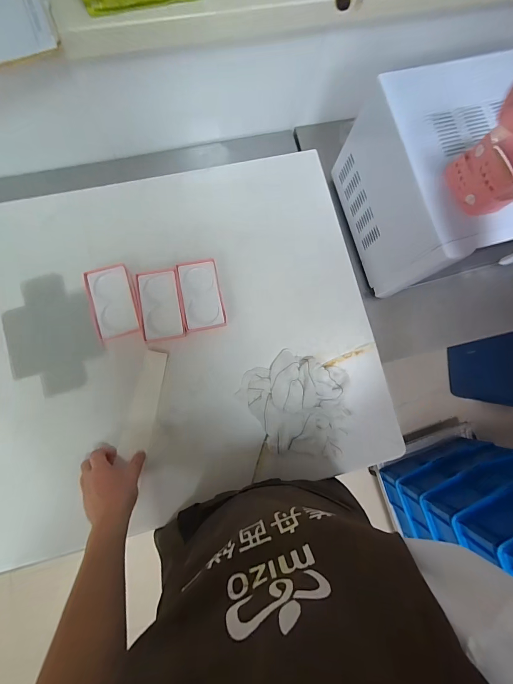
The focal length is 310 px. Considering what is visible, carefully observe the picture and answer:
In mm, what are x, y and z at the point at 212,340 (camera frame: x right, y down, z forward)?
(-90, -4, 639)

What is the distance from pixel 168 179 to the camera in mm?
630

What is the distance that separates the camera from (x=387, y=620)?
0.224 metres

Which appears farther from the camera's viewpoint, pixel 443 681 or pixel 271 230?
pixel 271 230

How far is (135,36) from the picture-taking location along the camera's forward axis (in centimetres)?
49.5

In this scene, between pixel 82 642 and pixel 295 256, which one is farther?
pixel 295 256

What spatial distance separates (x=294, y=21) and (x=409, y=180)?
0.363 metres

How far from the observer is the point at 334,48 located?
22.54 inches

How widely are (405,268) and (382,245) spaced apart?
0.074 m

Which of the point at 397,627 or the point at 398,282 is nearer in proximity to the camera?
the point at 397,627

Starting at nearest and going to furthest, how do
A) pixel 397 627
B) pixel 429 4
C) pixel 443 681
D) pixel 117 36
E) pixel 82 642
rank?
pixel 443 681, pixel 397 627, pixel 82 642, pixel 117 36, pixel 429 4

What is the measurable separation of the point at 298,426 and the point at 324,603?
14.93 inches

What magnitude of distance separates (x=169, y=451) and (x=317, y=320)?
1.315ft

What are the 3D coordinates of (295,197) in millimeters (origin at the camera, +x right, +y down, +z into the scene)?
(87, -321, 684)

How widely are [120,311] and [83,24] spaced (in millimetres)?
451

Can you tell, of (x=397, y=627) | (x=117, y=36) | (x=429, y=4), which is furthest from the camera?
(x=429, y=4)

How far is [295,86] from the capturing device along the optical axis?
65.9 cm

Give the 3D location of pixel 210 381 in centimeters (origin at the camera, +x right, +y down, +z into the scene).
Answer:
(-9.3, 7.9, 63.6)

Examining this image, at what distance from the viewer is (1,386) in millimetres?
612

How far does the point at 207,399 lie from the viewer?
0.633 metres

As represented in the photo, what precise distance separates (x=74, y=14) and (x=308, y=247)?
527mm

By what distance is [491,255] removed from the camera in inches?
27.59

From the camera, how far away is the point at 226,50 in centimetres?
58.1
